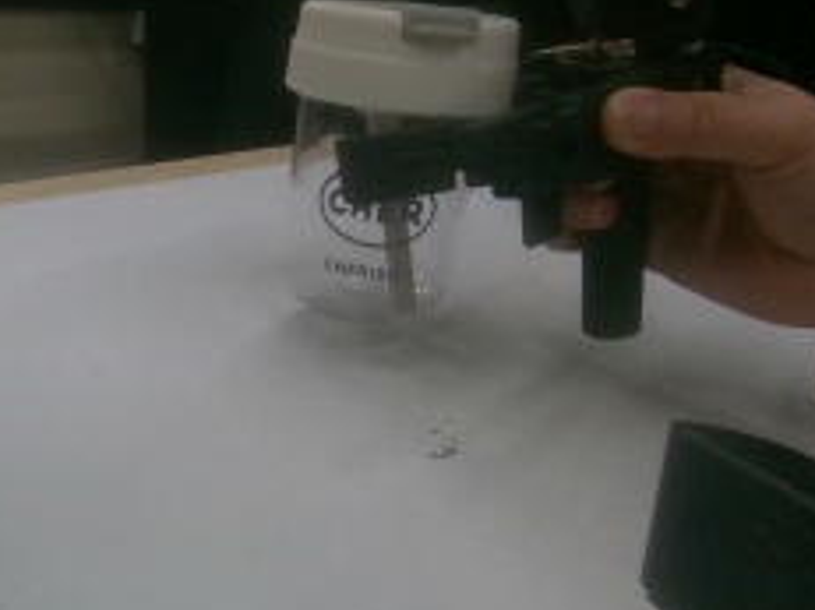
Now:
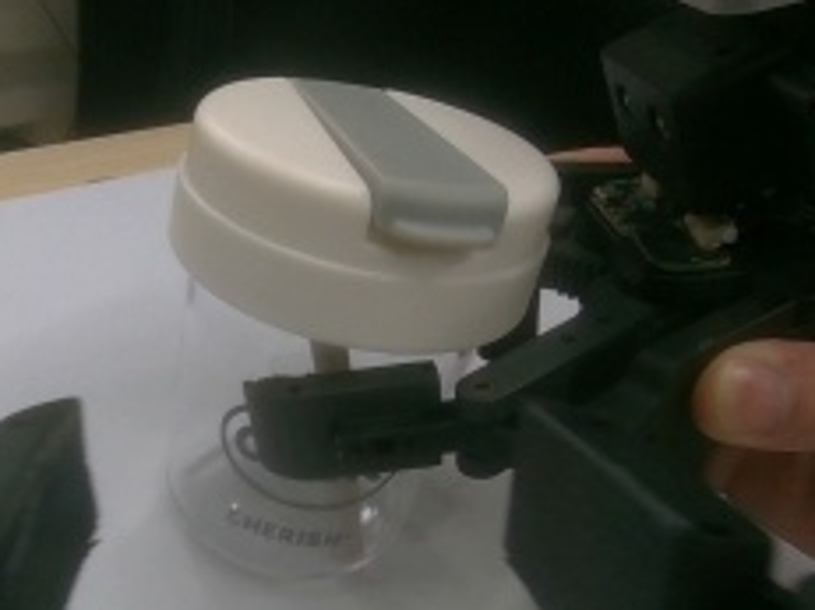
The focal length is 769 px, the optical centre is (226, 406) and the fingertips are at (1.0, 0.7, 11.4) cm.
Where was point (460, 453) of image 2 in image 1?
[465, 169]
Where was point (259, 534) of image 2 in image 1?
[345, 273]
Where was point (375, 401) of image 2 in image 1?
[411, 140]
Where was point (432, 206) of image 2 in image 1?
[435, 16]
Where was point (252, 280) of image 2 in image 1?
[336, 78]
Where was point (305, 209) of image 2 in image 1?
[365, 29]
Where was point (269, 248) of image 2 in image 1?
[346, 56]
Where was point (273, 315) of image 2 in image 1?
[349, 96]
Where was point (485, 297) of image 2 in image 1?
[473, 79]
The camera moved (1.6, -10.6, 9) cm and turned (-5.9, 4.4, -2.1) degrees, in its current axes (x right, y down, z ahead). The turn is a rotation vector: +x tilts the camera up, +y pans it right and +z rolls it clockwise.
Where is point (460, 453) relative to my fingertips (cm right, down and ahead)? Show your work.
In image 1: (465, 169)
Lens distortion: small
Corrected for the turn = (465, 169) rotated by (5.9, -4.4, 2.1) degrees = (419, 93)
Shift in y = 93 - 453 = -360 px
Pixels from centre = 93 - 406 = -313 px
Depth = (focal length * move down - pixels from centre * move ahead) / shift = (769 * (-10.6) - (-313) * 9) / (-360) = (-8151.4 - (-2817)) / (-360) = -5334.4 / (-360) = 14.8 cm
Right of the camera = (x - centre x) * depth / focal length = (460 - 226) * 14.8 / 769 = 4.5 cm
Down from the camera = (y - centre y) * depth / focal length = (453 - 406) * 14.8 / 769 = 0.9 cm
From the fingertips = (right, down, depth) - fingertips = (4.5, 0.9, 14.8) - (1.0, 0.7, 11.4) = (3.5, 0.2, 3.4) cm
Between the fingers? no
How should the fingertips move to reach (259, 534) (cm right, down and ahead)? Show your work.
In image 1: (345, 273)
Lens distortion: small
Corrected for the turn = (345, 273) rotated by (5.9, -4.4, 2.1) degrees = (293, 195)
Shift in y = 195 - 534 = -339 px
Pixels from centre = 195 - 406 = -211 px
Depth = (focal length * move down - pixels from centre * move ahead) / shift = (769 * (-10.6) - (-211) * 9) / (-339) = (-8151.4 - (-1899)) / (-339) = -6252.4 / (-339) = 18.4 cm
Right of the camera = (x - centre x) * depth / focal length = (259 - 226) * 18.4 / 769 = 0.8 cm
Down from the camera = (y - centre y) * depth / focal length = (534 - 406) * 18.4 / 769 = 3.1 cm
From the fingertips = (right, down, depth) - fingertips = (0.8, 3.1, 18.4) - (1.0, 0.7, 11.4) = (-0.2, 2.4, 7.0) cm
Between the fingers? no
